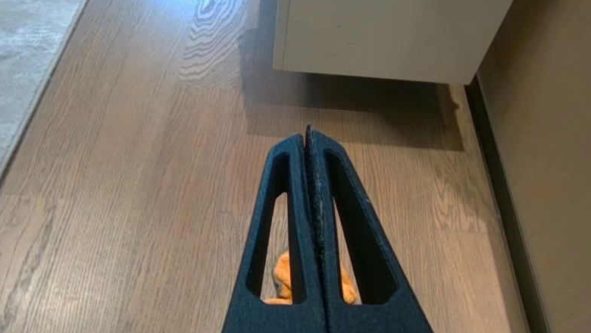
Input: If you measured straight from pixel (407, 165) to pixel (108, 171) with a ruler, what would you get?
Output: about 56.7 cm
Input: Measure how much further back pixel (108, 171) is relative to pixel (555, 309).
Output: about 14.7 cm
Input: Depth estimate for pixel (407, 165), please.
Output: about 95.8 cm
Input: how far away is pixel (89, 80) from the camera in this shot
Output: about 99.7 cm
Input: Estimate how far pixel (117, 77) lies from pixel (89, 80) in the physical scene.
Output: about 5.8 cm
Input: How far back from the lens is pixel (255, 154)?
Output: about 93.2 cm
Input: Distance of pixel (555, 309) relative to pixel (255, 154)?
Output: about 55.5 cm
